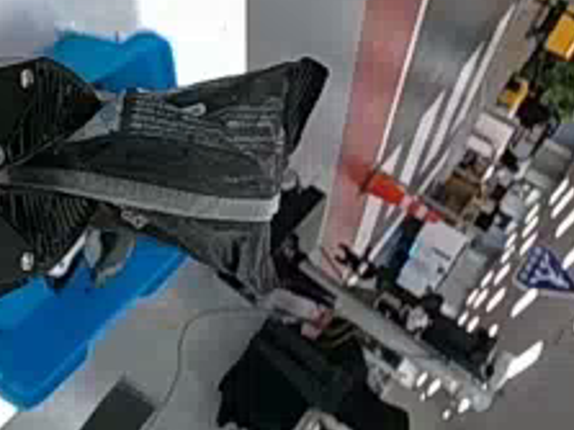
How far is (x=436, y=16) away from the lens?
13.564 ft

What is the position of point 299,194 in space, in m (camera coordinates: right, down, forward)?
(0.067, -0.114, 2.996)

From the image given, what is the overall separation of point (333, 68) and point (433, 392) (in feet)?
18.258

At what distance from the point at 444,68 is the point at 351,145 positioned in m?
1.829

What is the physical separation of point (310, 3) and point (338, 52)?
0.602 metres

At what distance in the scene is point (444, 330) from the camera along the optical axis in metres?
2.663

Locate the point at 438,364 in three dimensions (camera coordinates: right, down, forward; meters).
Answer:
(0.718, 0.706, 2.703)

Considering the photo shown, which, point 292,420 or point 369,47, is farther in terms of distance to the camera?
point 292,420

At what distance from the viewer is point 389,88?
4.198 metres

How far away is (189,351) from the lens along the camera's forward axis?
147.47 inches

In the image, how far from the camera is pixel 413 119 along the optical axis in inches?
216.22

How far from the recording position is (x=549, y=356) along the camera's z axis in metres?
6.124

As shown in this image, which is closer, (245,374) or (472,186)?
(245,374)

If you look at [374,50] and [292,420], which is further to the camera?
[292,420]

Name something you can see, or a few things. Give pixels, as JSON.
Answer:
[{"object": "packet", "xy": [199, 135]}]

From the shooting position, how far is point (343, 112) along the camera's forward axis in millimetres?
3579

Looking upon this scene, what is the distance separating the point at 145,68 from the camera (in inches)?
16.07

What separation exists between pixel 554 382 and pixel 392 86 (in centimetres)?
349.2
